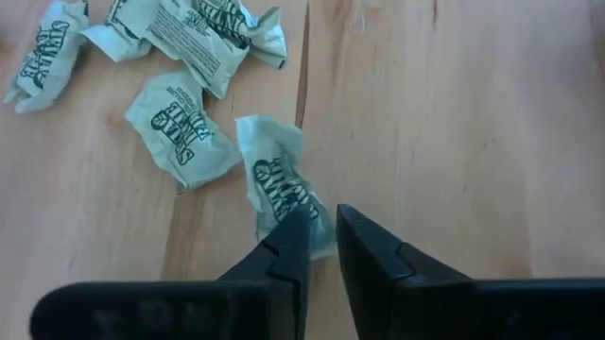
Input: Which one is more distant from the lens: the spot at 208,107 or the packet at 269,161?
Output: the spot at 208,107
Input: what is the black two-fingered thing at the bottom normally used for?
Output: it's used for grasping and picking up objects.
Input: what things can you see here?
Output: small printed packets, wooden table, black gripper
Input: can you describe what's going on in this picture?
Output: a black gripper is positioned over one of several small pale packets with dark printing scattered on a wooden surface.
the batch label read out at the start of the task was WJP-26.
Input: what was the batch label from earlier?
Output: the batch label was WJP-26.
